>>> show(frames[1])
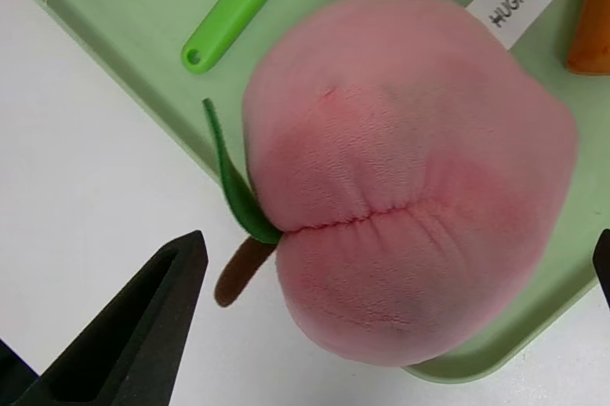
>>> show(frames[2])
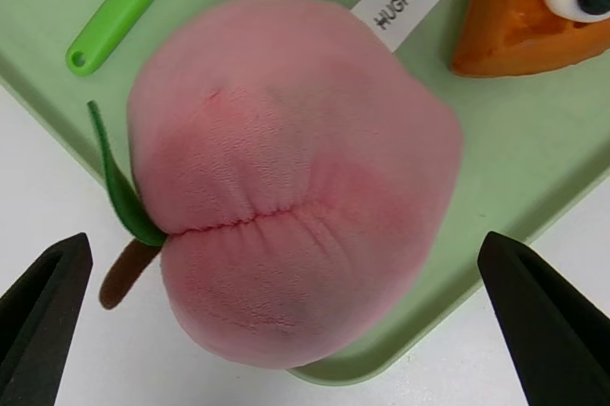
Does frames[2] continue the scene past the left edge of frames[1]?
no

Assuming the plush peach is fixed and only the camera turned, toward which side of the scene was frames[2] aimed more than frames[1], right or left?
right

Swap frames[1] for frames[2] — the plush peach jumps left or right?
left

